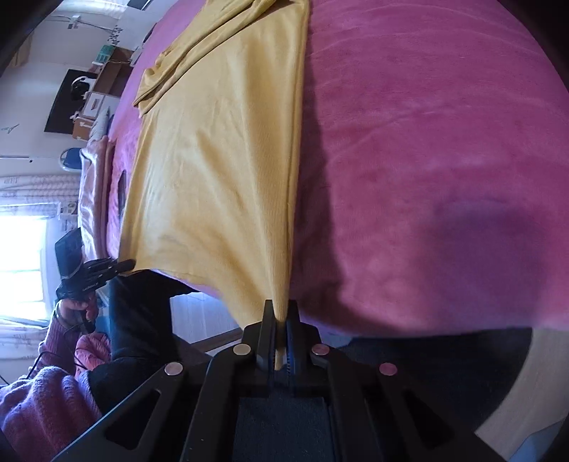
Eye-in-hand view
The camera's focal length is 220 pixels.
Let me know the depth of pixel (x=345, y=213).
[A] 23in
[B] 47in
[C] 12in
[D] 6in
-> D
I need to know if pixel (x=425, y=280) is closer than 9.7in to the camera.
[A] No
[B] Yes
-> B
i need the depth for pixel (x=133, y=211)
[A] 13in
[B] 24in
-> A
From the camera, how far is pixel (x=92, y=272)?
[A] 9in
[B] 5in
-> A
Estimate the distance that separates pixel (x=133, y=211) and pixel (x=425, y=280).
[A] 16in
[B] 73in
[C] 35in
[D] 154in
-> A
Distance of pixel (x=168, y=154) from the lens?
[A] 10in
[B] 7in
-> A
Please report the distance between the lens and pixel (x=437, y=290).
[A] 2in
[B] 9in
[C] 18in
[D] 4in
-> D
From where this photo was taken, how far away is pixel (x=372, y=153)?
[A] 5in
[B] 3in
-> A
